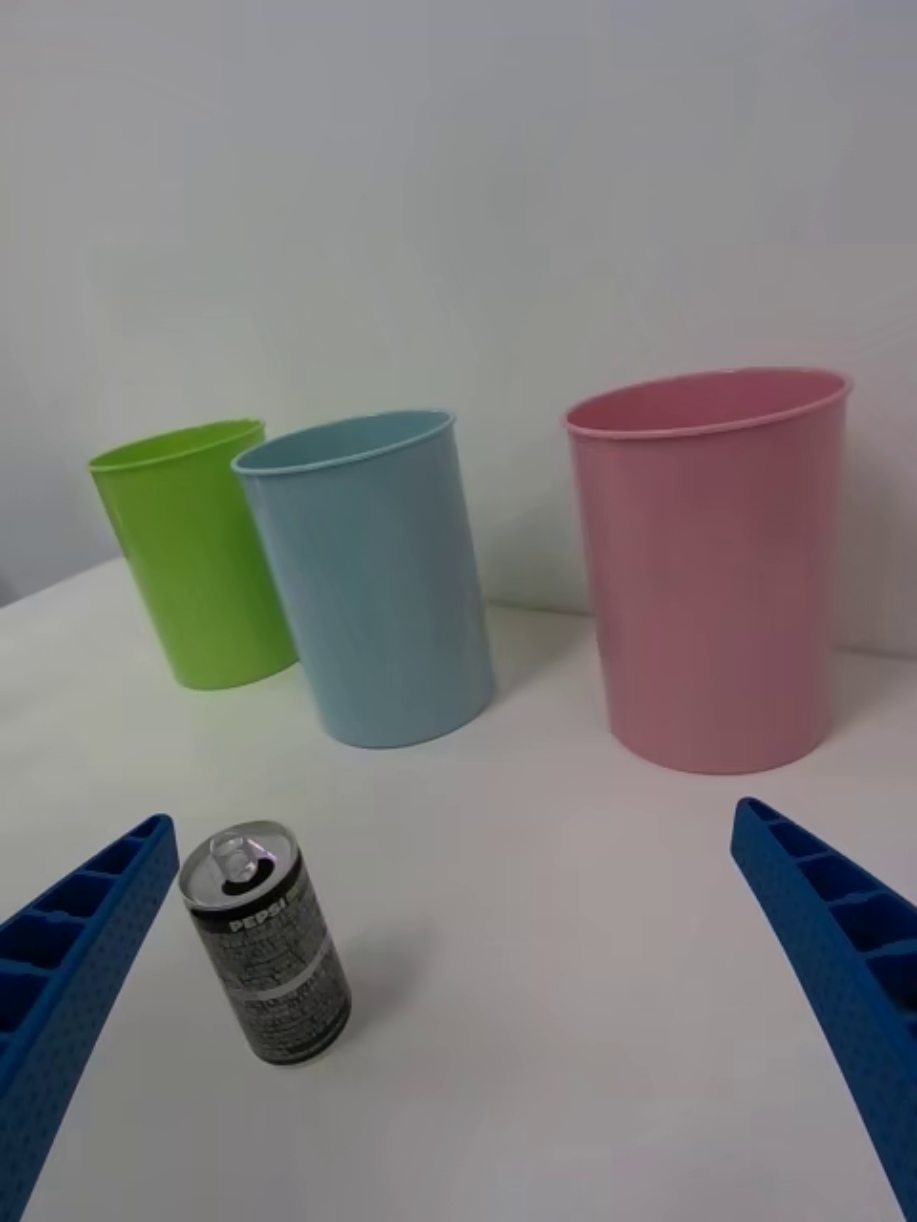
the aluminum can @ <268, 946> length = 4.5 inches
the aluminum can @ <268, 946> width across = 2.0 inches
